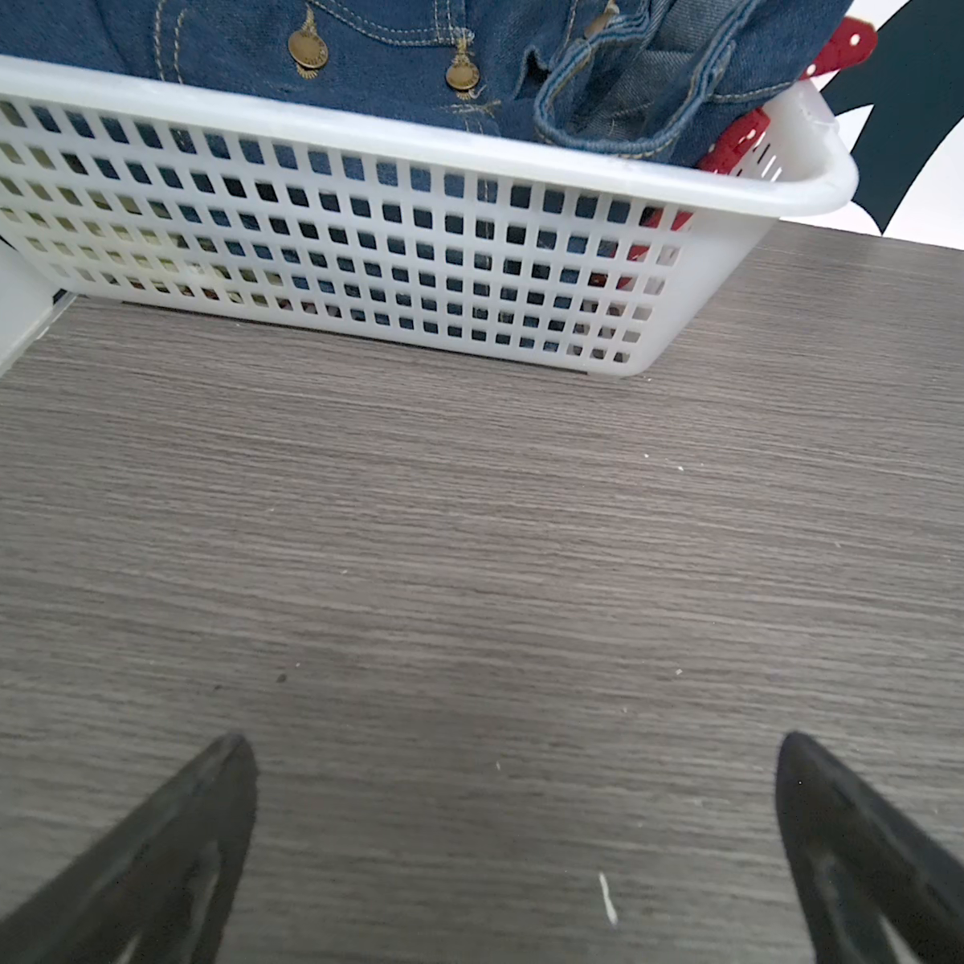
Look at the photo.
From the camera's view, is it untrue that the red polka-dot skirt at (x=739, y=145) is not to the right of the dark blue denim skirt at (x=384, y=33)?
yes
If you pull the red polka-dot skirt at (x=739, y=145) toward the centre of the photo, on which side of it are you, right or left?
left
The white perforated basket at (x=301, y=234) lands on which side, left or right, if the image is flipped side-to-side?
right
